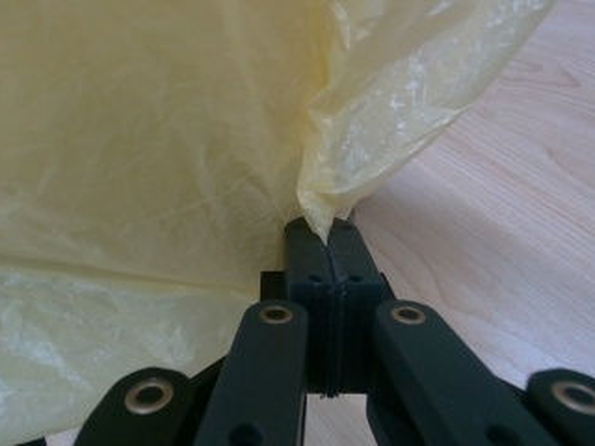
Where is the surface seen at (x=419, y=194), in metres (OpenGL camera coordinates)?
(0.077, 0.018, -0.260)

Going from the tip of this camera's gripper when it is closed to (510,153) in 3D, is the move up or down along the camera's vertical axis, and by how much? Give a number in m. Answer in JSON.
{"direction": "up", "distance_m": 0.049}

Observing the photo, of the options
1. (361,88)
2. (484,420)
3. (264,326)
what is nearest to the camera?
(484,420)

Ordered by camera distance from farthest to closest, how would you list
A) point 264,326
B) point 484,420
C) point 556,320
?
point 556,320, point 264,326, point 484,420

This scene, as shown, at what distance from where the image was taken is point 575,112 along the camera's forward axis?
0.815 feet

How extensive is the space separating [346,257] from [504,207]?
0.589 feet

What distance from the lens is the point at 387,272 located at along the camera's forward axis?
24.3 centimetres

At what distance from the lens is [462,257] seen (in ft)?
0.763

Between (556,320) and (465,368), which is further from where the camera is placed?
(556,320)

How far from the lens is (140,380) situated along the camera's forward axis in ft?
0.197

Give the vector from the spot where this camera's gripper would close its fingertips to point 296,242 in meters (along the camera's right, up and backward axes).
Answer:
(-0.005, 0.001, 0.004)

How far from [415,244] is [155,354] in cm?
15.7

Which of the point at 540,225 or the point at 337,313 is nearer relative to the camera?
the point at 337,313

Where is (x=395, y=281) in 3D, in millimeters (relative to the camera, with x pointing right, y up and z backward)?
(57, -34, -240)

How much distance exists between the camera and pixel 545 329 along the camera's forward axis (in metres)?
0.202

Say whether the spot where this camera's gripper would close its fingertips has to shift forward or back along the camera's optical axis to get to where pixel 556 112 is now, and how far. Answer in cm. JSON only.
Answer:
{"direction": "forward", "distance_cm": 14.0}

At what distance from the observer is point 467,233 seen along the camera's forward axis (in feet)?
0.780

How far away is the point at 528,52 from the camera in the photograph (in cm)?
27.9

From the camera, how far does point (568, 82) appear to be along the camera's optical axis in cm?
25.9

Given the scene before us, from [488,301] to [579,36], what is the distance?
19.4 cm

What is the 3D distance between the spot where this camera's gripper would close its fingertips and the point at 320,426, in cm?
14.6

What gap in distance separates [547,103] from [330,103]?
0.636 feet

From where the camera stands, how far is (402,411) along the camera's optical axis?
0.220 feet

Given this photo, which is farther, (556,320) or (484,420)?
(556,320)

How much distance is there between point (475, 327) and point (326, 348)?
15.9 centimetres

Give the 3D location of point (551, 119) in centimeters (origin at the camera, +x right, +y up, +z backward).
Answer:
(15.5, 6.3, -25.2)

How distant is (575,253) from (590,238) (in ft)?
0.037
